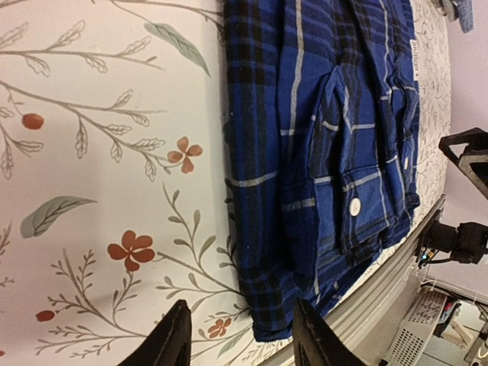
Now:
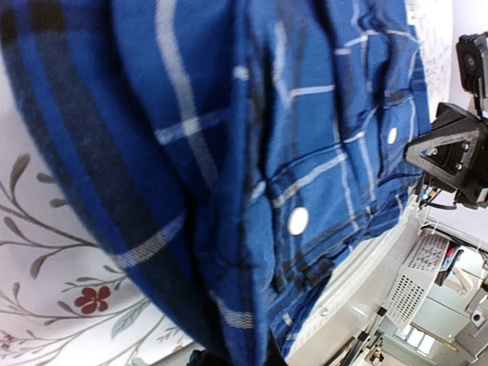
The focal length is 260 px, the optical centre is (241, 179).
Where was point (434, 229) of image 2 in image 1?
[432, 286]
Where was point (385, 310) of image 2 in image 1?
[386, 362]
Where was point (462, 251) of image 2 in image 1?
[459, 304]
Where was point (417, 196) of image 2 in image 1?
[417, 257]
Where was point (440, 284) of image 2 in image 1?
[438, 336]
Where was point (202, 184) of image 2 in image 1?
moved
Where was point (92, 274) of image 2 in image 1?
[226, 310]
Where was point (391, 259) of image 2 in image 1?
[393, 313]
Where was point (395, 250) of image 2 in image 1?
[397, 305]
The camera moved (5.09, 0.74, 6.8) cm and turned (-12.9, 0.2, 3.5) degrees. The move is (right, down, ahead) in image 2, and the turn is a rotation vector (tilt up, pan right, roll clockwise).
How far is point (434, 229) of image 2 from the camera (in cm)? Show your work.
Match in image 1: (432, 286)
Lens distortion: too large to triangulate
Estimated depth ≈ 63.8 cm
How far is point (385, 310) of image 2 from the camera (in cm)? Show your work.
Match in image 1: (386, 362)
Lens distortion: too large to triangulate
Estimated depth ≈ 63.3 cm
